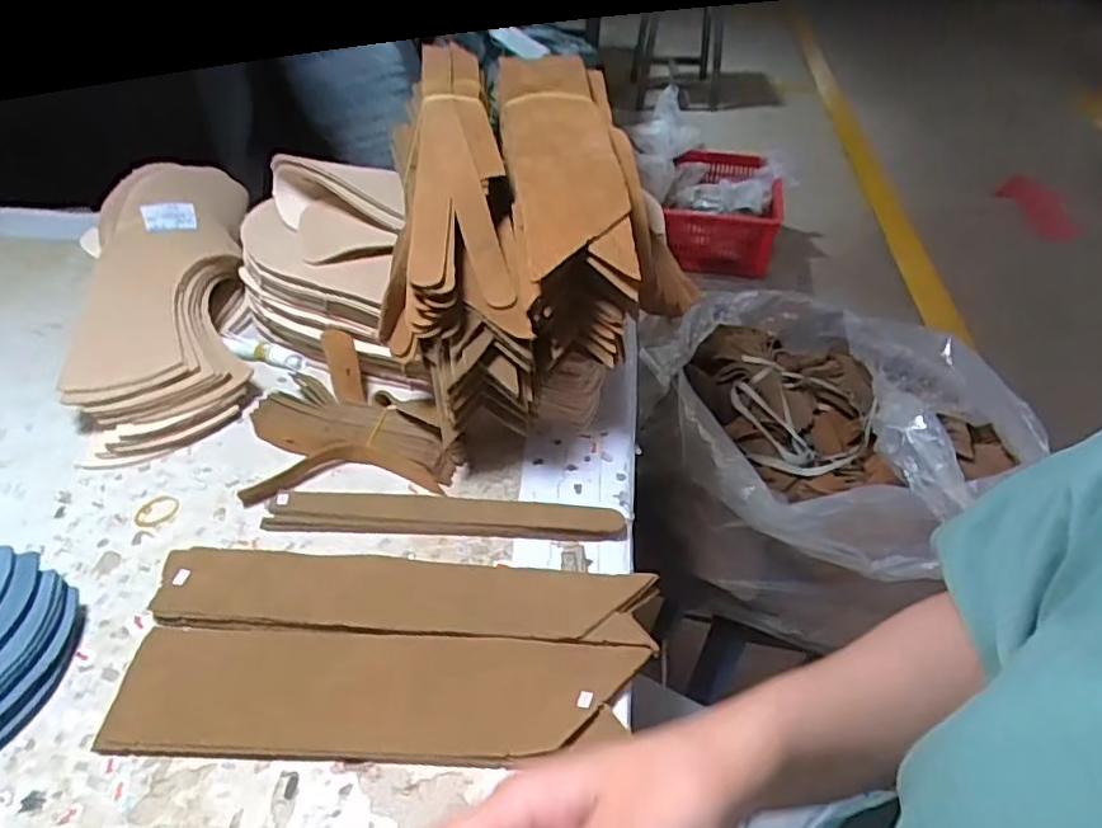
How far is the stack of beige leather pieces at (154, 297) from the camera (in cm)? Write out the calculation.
Edges: (146, 165), (152, 458)
Real size ≈ 20.3 cm
Apparent size = √((152 - 146)² + (458 - 165)²) = 293 px
Focal length ≈ 720 px
Depth = focal length × real size / apparent size = 720 × 20.3 / 293 = 49.9 cm
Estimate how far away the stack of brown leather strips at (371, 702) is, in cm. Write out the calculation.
Edges: (120, 684), (611, 702)
Real size ≈ 22.4 cm
Apparent size = √((611 - 120)² + (702 - 684)²) = 491 px
Depth = focal length × real size / apparent size = 720 × 22.4 / 491 = 32.8 cm
